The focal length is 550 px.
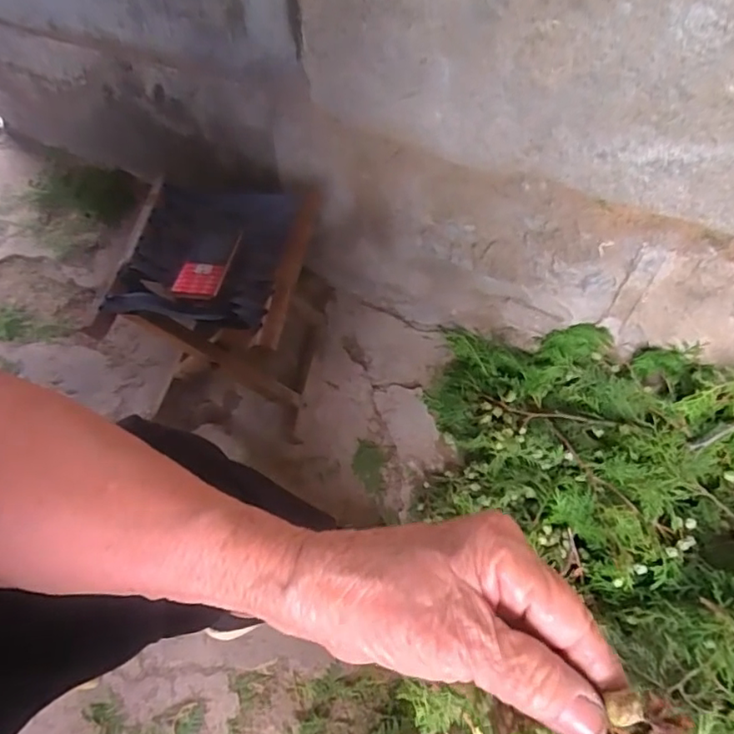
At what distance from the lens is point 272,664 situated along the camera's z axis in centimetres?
64.4

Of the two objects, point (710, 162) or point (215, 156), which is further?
point (215, 156)

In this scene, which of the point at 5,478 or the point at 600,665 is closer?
the point at 600,665

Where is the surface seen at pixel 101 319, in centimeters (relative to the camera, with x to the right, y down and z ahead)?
(-30.6, -5.4, 63.8)

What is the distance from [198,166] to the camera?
1038 mm

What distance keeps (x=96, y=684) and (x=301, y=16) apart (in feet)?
2.849

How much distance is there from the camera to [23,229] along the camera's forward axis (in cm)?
107.4

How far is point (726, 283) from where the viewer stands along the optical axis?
669mm

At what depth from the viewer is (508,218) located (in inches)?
29.95

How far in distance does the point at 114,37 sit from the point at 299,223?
54.0 cm

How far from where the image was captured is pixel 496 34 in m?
0.641

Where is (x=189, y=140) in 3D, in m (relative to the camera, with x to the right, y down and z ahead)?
(-0.320, -0.408, 1.000)

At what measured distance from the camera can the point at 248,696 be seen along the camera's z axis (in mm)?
632

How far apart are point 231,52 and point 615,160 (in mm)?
586

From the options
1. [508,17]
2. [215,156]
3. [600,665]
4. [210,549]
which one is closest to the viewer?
[600,665]

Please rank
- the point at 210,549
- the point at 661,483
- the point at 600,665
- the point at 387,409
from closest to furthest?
the point at 600,665 → the point at 210,549 → the point at 661,483 → the point at 387,409

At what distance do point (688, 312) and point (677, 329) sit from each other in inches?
1.18

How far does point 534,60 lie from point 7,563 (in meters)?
0.707

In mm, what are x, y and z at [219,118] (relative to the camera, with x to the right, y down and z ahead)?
(-250, -421, 940)

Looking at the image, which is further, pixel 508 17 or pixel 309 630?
pixel 508 17

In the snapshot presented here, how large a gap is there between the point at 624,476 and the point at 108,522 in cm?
64.4

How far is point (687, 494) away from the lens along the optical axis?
68.9cm

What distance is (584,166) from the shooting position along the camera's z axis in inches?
27.63
